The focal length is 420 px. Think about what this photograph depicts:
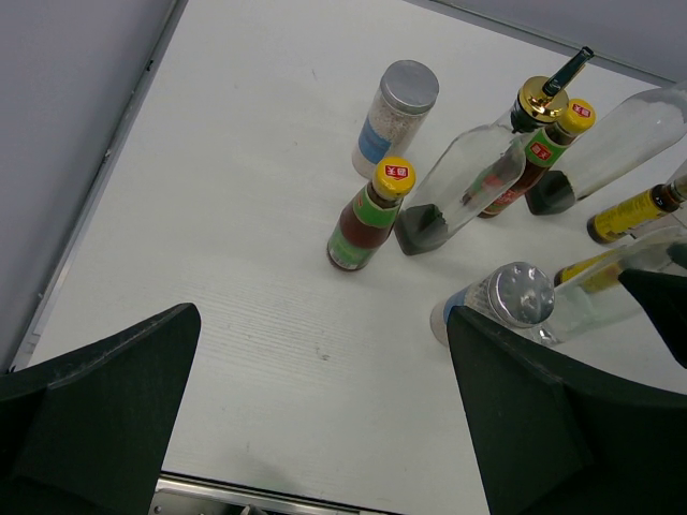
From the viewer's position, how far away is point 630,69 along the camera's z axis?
710 millimetres

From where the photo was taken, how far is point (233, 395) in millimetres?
427

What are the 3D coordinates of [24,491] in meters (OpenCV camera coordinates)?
(-0.052, 0.038, 0.069)

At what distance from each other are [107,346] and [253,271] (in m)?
0.37

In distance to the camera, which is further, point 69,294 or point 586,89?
point 586,89

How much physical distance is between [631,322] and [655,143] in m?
0.24

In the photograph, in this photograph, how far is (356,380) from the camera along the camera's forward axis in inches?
17.84

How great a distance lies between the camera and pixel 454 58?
626mm

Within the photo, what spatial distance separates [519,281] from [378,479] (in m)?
0.24

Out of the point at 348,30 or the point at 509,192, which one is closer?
the point at 509,192

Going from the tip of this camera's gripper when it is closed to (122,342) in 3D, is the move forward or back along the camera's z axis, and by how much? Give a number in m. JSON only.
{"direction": "back", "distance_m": 0.048}

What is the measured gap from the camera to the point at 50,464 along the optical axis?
0.07 metres

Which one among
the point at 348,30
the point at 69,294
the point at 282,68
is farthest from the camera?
the point at 348,30

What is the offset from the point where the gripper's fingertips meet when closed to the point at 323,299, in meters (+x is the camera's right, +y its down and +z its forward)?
(-0.012, 0.023, 0.325)

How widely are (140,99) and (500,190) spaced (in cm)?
44.5

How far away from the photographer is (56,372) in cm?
8.2

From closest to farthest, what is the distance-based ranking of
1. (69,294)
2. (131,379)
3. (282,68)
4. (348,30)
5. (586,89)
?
1. (131,379)
2. (69,294)
3. (282,68)
4. (348,30)
5. (586,89)

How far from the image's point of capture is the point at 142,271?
449 millimetres

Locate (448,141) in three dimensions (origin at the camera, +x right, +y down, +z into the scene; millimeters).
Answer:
(150, -169, 576)

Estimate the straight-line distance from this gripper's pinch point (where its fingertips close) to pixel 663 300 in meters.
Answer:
0.28

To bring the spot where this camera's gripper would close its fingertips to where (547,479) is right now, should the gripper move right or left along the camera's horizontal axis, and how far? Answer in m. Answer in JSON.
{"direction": "right", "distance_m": 0.046}

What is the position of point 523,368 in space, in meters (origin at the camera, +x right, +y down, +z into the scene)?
(0.040, 0.023, 0.090)

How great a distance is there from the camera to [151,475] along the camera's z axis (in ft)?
0.37

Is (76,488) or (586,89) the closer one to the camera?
(76,488)

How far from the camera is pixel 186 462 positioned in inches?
15.77

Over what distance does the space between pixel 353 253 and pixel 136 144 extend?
29.4 cm

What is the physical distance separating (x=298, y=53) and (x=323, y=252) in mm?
294
